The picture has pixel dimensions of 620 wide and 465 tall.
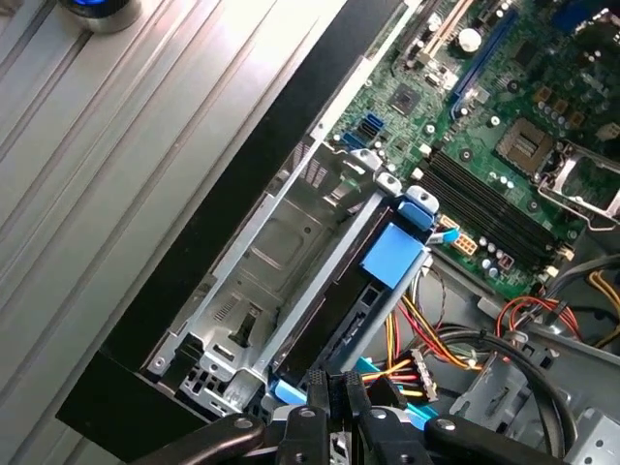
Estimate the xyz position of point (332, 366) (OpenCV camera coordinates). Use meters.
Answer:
(0.011, 0.064, 0.190)

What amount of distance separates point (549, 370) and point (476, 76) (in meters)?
0.241

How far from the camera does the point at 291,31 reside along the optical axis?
0.340m

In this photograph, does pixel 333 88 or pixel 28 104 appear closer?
pixel 333 88

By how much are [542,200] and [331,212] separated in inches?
7.29

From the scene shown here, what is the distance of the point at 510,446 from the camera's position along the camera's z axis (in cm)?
9.6

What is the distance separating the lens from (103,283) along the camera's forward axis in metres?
0.332

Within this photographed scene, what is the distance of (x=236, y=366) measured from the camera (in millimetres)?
185

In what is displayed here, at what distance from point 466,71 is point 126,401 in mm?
344

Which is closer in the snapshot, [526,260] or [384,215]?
[384,215]

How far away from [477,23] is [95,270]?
39.0cm

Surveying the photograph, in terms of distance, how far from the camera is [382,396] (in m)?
0.152

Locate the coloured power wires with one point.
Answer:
(428, 336)

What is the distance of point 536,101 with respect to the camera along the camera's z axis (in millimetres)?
330

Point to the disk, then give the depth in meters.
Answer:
(334, 310), 0.187 meters

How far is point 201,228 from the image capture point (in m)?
0.163

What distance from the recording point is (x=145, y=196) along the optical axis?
13.13 inches

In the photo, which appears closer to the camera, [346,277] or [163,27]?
[346,277]

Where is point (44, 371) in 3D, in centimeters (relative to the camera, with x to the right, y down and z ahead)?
(-23.1, 11.6, 32.9)
